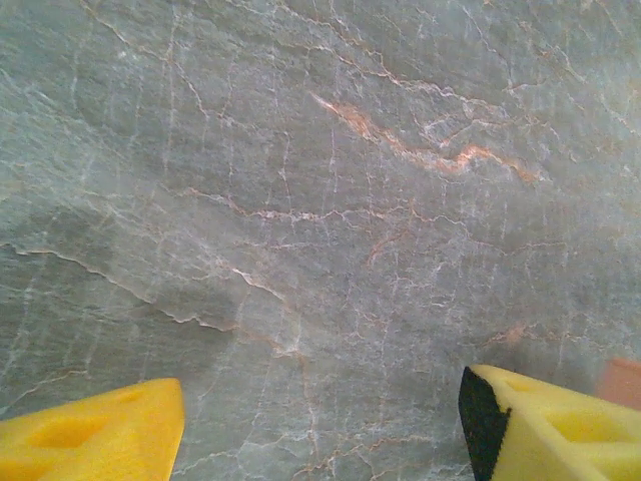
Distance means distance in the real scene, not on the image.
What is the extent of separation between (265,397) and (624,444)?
0.12 m

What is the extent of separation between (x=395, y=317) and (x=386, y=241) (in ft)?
0.12

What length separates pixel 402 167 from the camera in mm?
190

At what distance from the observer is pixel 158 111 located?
130mm

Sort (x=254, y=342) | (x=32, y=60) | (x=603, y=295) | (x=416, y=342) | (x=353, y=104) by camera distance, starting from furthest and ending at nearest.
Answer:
(x=603, y=295) > (x=416, y=342) > (x=353, y=104) > (x=254, y=342) > (x=32, y=60)

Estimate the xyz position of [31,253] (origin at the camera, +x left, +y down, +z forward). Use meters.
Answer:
(0.081, 0.003, 0.111)

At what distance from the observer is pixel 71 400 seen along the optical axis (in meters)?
0.12

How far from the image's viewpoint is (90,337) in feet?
0.39

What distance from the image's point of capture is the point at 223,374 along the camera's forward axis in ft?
0.46

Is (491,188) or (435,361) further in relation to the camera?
(491,188)

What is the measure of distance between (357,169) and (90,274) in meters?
0.11

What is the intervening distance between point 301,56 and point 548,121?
0.20 metres

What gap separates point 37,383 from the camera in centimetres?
11.1

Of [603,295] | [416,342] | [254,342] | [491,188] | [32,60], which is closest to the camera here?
[32,60]

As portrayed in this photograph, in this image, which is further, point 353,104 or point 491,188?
point 491,188

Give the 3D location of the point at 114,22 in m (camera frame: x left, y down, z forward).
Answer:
(0.063, -0.069, 0.123)

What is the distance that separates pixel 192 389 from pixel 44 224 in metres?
0.07

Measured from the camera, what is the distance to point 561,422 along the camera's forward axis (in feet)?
0.22

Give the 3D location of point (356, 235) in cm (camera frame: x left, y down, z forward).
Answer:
(-1.8, -0.2, 17.5)

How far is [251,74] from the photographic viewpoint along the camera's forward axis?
0.15 meters

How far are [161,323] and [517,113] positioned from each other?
0.779 feet

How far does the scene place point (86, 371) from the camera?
0.387 ft

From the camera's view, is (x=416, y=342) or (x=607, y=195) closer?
(x=416, y=342)
